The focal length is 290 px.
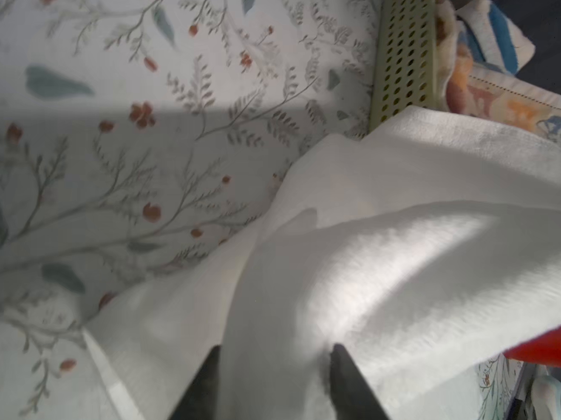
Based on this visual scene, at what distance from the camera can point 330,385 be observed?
8.8 centimetres

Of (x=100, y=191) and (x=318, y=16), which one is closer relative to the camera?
(x=100, y=191)

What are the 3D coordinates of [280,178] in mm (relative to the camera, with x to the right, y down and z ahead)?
(-1, -26, 249)

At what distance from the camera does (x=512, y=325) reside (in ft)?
0.38

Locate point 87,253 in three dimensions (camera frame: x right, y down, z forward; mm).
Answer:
(-105, 22, 155)

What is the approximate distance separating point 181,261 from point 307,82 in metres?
0.21

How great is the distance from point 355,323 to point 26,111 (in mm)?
187

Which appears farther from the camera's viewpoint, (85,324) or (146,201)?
(146,201)

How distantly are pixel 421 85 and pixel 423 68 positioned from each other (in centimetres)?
2.1

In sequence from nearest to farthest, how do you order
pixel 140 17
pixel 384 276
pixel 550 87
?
pixel 384 276
pixel 140 17
pixel 550 87

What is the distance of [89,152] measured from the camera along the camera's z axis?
16.2 centimetres

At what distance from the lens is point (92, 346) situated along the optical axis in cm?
15.0

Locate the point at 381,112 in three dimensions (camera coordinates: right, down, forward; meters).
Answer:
(0.119, -0.108, 0.336)

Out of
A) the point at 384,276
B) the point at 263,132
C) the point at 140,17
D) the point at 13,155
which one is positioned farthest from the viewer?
the point at 263,132

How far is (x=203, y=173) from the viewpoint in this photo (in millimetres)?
205

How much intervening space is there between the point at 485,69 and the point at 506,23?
0.441 ft

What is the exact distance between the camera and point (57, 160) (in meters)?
0.15

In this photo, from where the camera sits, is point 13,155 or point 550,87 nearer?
point 13,155

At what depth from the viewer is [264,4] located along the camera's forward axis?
27.0 centimetres

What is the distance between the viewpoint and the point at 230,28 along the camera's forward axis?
240 millimetres

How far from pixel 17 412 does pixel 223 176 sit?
0.516 ft

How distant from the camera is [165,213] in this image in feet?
0.60

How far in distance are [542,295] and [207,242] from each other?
6.89 inches
